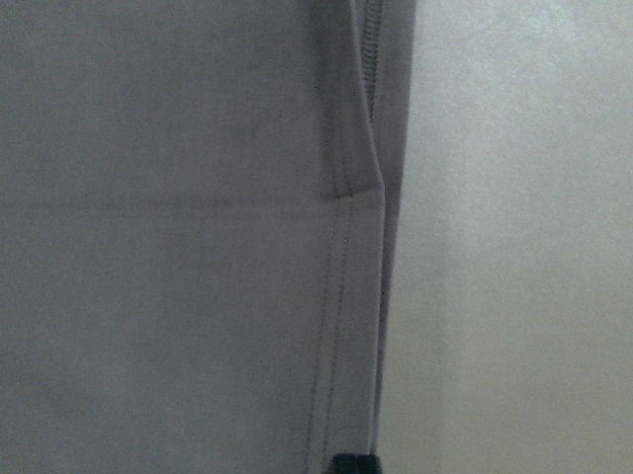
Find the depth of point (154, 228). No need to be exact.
7 inches

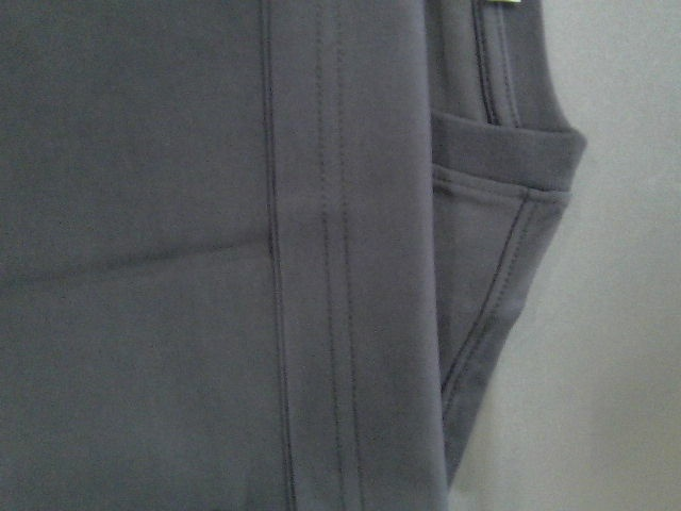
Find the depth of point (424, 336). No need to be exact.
6 inches

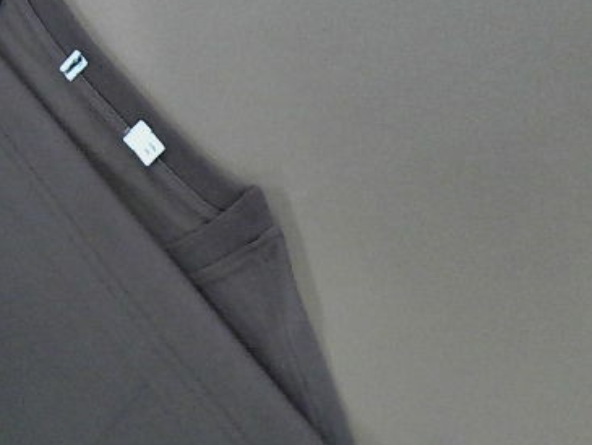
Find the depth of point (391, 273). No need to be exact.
12 inches

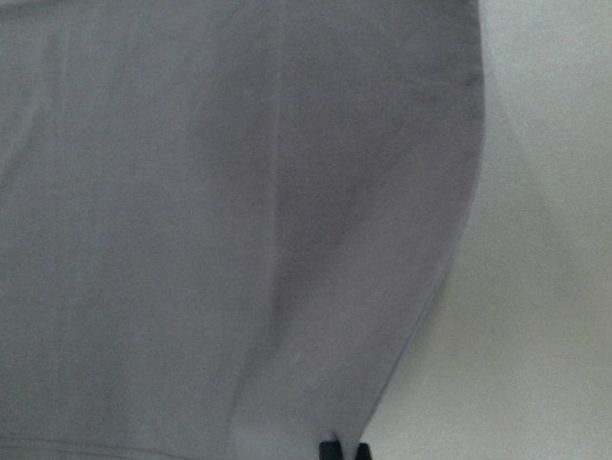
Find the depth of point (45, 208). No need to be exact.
12 inches

